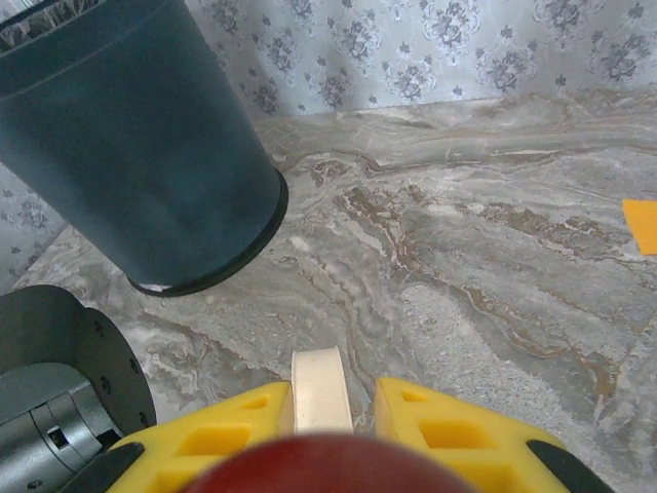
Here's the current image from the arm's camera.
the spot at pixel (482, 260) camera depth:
357 mm
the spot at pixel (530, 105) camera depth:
472 mm
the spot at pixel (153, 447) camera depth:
63 mm
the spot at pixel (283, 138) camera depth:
600 mm
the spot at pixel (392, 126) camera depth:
532 mm
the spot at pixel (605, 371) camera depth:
270 mm
